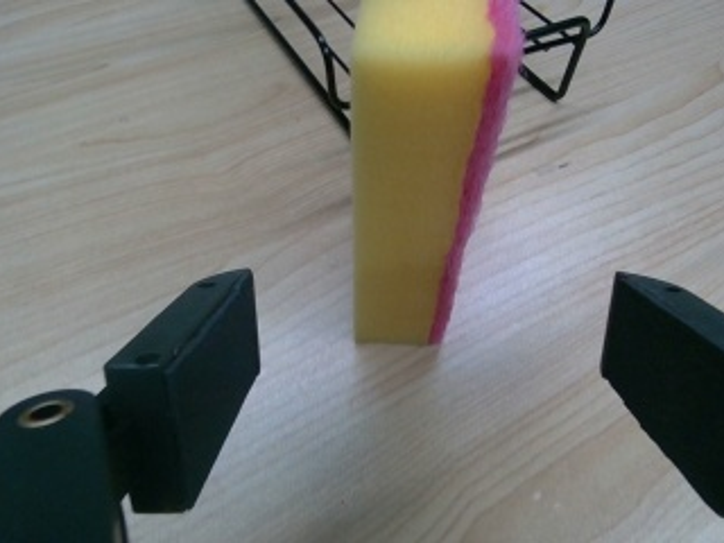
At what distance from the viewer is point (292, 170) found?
0.218 metres

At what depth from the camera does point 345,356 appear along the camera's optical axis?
168 millimetres

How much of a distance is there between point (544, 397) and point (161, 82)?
0.761ft

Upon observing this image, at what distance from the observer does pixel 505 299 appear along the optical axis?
0.595ft

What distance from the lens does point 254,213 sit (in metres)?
0.204

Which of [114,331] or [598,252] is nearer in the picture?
[114,331]

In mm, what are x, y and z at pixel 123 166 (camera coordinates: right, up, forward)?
(-104, 46, 218)

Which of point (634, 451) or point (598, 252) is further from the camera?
point (598, 252)

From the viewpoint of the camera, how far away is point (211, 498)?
0.143 meters

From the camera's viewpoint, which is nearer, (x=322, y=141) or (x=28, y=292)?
(x=28, y=292)

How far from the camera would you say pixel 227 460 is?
149 millimetres

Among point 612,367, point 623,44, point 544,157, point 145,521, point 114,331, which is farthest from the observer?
point 623,44

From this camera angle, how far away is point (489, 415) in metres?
0.157

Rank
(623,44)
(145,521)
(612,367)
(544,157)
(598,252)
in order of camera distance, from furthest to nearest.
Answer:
1. (623,44)
2. (544,157)
3. (598,252)
4. (145,521)
5. (612,367)

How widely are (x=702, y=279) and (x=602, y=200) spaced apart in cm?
5.0

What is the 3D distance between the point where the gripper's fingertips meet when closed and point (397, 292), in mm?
32

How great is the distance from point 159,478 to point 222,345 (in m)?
0.022

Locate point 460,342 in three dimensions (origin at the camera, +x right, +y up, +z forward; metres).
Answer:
(0.035, -0.025, 0.171)

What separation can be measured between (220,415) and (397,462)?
0.081m

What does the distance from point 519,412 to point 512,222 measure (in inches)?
3.20

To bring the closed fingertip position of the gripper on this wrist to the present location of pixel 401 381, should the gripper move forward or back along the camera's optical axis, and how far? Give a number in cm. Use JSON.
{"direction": "forward", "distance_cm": 5.2}

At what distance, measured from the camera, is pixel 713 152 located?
227mm

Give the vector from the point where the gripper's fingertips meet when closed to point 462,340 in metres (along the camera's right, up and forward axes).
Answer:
(0.020, -0.018, 0.060)

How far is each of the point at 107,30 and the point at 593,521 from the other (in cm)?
32.6

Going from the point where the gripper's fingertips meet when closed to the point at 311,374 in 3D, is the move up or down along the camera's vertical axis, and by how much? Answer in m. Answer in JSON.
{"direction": "down", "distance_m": 0.028}

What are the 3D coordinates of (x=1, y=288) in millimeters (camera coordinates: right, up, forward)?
(-131, -6, 183)

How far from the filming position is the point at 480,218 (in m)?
0.204
